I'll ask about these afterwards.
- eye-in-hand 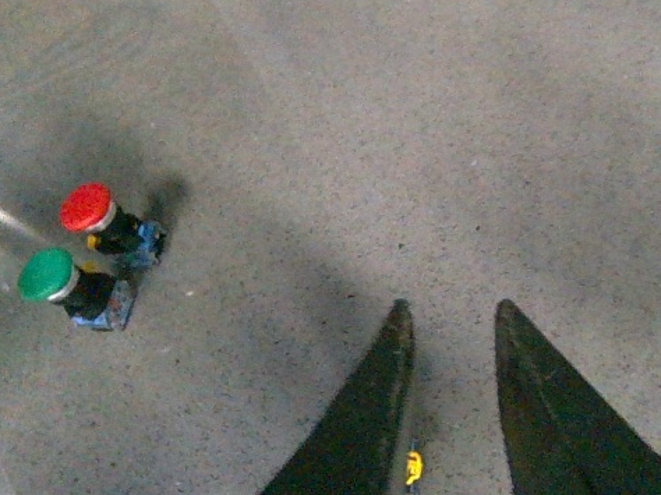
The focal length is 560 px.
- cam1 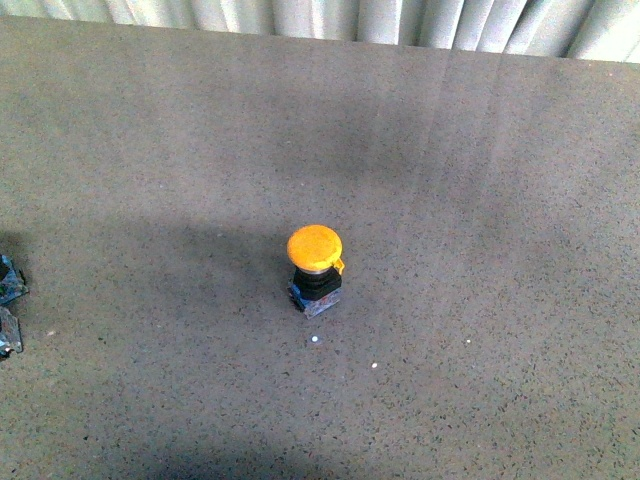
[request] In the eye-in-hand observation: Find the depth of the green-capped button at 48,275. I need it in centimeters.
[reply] 35.6 cm
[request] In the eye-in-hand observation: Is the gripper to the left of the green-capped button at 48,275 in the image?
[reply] no
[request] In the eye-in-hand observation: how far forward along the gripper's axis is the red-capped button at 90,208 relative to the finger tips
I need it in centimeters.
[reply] 24.5 cm
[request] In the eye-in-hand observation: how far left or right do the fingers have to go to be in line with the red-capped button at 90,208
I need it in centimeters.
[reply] 22.6 cm to the left
